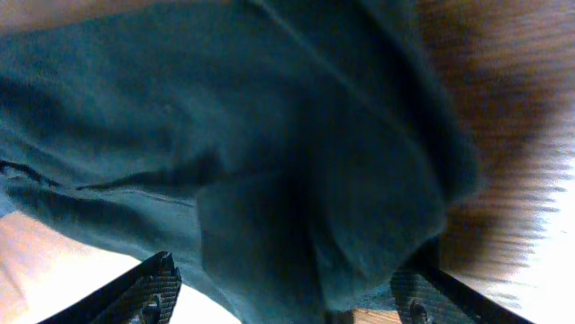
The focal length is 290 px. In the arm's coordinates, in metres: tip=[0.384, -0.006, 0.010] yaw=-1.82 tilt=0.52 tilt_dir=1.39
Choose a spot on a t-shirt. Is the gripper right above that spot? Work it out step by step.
T-shirt: at (230, 134)
Spot straight below the gripper: (284, 268)
Offset right in the image ≈ -0.029 m
Offset up in the image ≈ 0.036 m
Image right, in the arm's axes = (cos(yaw), sin(yaw)) = (cos(-1.82), sin(-1.82)) = (-0.247, -0.969)
Image up, in the arm's axes = (-sin(yaw), cos(yaw)) = (0.969, -0.247)
Move = offset right × image right + offset up × image up = -0.029 × (-0.247, -0.969) + 0.036 × (0.969, -0.247) = (0.042, 0.019) m
New position = tip + move = (0.384, -0.006) + (0.042, 0.019) = (0.426, 0.013) m
Distance to move = √(0.042² + 0.019²) = 0.046 m
Lined up (within 0.02 m)? 0.046 ≥ 0.02, so no
